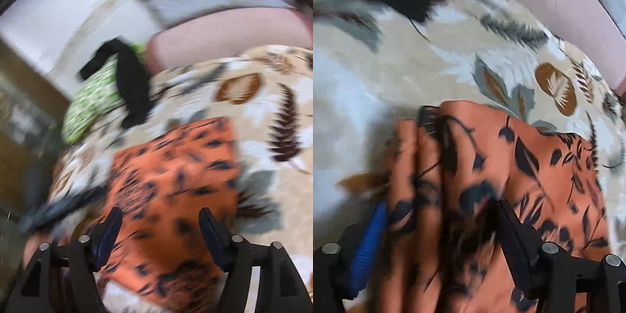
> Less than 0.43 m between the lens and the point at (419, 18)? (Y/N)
Y
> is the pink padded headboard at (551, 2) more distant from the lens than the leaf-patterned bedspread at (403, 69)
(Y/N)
Y
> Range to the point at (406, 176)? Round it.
About 0.12 m.
